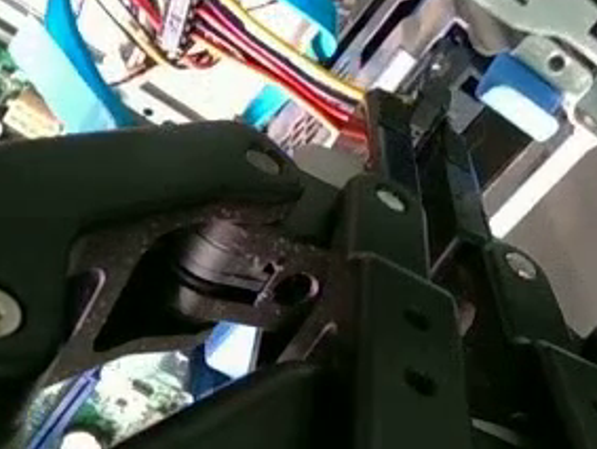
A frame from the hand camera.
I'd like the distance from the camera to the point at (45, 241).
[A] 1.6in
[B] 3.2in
B
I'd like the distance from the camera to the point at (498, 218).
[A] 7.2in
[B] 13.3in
A
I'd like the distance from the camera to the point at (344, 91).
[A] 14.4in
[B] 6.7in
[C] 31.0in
B
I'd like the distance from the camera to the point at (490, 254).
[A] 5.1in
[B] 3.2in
A
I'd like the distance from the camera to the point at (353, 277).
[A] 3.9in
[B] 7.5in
A
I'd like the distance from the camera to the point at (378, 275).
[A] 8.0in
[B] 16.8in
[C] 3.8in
C
